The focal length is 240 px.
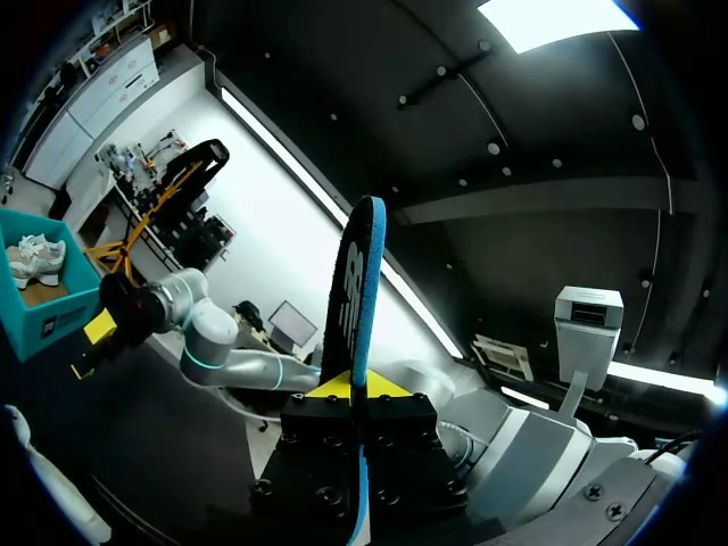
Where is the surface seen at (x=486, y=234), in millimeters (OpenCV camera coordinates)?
(1528, -545, 2655)

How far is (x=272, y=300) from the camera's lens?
2951 mm

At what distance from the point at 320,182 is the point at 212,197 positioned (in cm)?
140.3

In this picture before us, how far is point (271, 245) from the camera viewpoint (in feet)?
9.543

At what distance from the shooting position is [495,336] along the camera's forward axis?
11.576 feet

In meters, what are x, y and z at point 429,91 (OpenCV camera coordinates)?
(0.621, -1.737, 1.664)

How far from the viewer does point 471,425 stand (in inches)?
17.72

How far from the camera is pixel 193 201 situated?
6.767ft

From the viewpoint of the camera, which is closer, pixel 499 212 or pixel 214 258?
pixel 499 212

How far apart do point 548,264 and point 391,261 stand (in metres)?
2.117

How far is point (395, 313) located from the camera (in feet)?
12.792

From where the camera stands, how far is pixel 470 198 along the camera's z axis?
79.04 inches

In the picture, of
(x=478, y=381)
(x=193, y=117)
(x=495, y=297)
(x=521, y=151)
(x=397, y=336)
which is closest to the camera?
(x=521, y=151)

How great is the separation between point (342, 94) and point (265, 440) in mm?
3976

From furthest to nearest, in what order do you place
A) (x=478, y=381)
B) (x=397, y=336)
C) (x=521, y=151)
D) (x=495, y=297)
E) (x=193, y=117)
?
1. (x=478, y=381)
2. (x=397, y=336)
3. (x=495, y=297)
4. (x=193, y=117)
5. (x=521, y=151)

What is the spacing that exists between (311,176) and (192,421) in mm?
2807

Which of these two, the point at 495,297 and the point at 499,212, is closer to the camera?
the point at 499,212

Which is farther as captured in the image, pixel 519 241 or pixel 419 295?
pixel 419 295

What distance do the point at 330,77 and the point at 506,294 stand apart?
376.9 centimetres

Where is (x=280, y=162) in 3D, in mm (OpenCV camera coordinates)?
(-1117, -1597, 2876)

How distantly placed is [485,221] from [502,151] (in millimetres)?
997

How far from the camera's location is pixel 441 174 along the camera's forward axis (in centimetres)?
242.9

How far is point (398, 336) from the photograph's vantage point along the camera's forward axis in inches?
156.01
